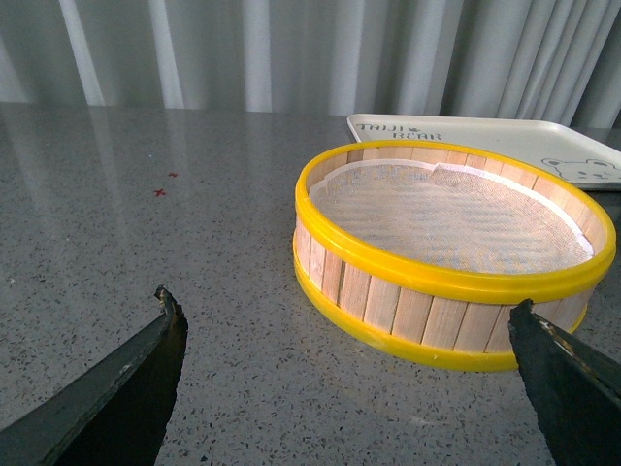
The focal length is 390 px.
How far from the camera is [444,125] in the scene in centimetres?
68.3

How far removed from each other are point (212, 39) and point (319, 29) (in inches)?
7.24

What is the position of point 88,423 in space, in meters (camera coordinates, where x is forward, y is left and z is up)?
(0.062, 0.036, -0.030)

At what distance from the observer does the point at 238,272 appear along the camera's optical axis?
29.7 centimetres

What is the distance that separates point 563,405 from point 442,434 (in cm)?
12.9

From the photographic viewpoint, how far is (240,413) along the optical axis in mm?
197

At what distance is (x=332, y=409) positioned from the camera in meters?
0.202

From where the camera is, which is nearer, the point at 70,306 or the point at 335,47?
the point at 70,306

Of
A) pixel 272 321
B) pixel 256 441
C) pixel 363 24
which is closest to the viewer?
pixel 256 441

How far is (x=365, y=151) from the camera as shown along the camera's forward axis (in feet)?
1.190

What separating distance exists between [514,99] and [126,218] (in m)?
0.683

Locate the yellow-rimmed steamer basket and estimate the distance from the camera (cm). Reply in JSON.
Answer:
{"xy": [446, 292], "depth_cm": 19.8}

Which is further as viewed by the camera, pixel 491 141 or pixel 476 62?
pixel 476 62

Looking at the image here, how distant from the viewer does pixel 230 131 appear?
599mm

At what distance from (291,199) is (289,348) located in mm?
203

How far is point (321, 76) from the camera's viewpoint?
0.701 metres

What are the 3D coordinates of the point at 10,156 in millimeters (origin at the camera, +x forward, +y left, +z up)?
(477, 373, 102)

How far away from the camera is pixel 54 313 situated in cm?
25.2
